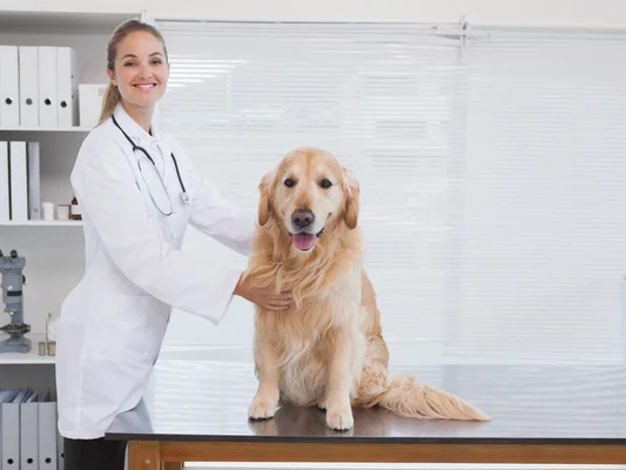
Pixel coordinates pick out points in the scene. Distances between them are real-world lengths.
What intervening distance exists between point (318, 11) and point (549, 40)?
1110 mm

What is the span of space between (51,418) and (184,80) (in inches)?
64.1

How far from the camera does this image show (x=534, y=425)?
5.20 ft

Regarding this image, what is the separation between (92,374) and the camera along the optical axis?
5.94 ft

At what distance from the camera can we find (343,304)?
1.62 meters

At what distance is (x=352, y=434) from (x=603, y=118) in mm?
2708

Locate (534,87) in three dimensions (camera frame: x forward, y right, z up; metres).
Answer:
(3.65, 1.07, 0.71)

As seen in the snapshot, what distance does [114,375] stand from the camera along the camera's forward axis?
1.82 m

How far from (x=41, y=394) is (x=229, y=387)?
1.81 m

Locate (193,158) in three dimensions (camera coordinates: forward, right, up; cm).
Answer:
(365, -57, 37)

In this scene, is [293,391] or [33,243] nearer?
[293,391]

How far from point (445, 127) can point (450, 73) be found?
26 cm

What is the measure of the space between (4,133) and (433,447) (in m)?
2.62

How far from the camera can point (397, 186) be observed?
3.66 m

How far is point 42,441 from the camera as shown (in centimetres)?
313

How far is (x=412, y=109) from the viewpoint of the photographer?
11.9 ft

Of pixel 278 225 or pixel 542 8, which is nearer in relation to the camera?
pixel 278 225

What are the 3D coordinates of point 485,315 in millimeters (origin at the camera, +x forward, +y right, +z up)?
(3688, 842, -392)

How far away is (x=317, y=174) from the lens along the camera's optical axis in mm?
1583

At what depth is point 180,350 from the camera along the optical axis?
143 inches

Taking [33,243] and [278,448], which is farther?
[33,243]
